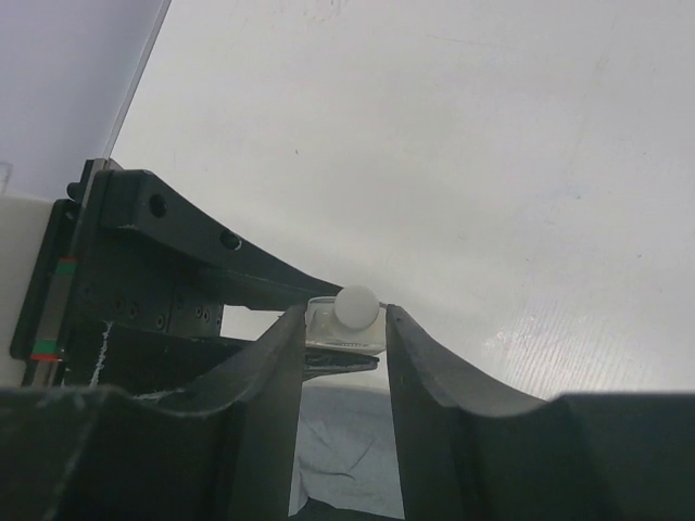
[request] What's the range from the camera to point (235, 246) in cm?
[reply] 16.6 centimetres
[request] What's the range from the camera to point (449, 187) in cm?
[reply] 45.9 centimetres
[request] So how far away from us is point (308, 128) in this picture in cm?
[reply] 52.3 centimetres
[request] distance camera point (177, 224)
I need it in cm.
[reply] 14.4 centimetres
[request] What's the camera depth reading for point (467, 110) in cm?
[reply] 46.6 centimetres
[request] How much further away from here is point (592, 342) than point (162, 207) in cm?
[reply] 25.4 centimetres
